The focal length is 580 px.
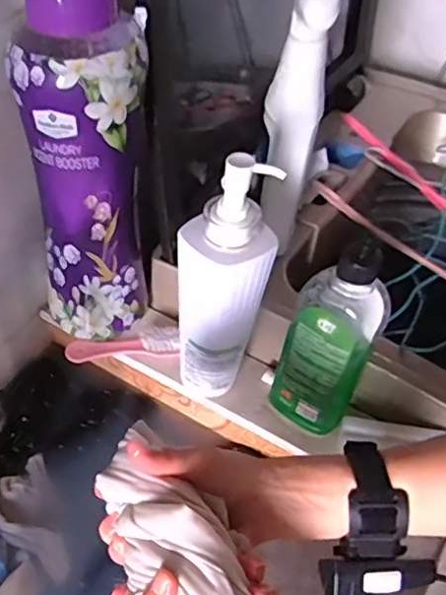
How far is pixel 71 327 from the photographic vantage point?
0.639 m

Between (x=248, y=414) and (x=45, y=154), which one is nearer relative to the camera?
(x=45, y=154)

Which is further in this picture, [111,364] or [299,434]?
[111,364]

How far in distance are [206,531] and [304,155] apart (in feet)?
1.327

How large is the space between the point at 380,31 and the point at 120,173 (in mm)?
759

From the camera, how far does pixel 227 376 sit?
59.3 centimetres

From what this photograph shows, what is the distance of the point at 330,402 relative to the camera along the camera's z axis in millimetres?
555

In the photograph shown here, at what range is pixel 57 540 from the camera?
1.831 ft

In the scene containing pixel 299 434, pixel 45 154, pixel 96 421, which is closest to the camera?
pixel 45 154

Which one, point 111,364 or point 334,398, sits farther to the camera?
point 111,364

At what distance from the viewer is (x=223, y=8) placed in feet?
3.872

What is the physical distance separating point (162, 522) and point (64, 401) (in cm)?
39.6

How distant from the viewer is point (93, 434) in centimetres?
66.1

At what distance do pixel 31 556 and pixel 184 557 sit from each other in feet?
1.037

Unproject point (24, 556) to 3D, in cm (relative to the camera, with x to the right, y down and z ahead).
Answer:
(-20.2, 26.4, 53.7)

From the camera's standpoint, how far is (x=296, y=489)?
15.05 inches

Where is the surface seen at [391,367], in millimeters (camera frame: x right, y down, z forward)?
(160, 74, 599)

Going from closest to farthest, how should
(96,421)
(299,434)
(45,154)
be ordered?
(45,154)
(299,434)
(96,421)

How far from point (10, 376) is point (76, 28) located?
37.6 centimetres

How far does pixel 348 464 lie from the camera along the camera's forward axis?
388 millimetres

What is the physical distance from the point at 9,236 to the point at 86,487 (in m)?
0.285

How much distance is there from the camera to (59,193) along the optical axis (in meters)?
0.534

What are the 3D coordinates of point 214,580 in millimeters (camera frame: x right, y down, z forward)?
(-3, 152, 295)
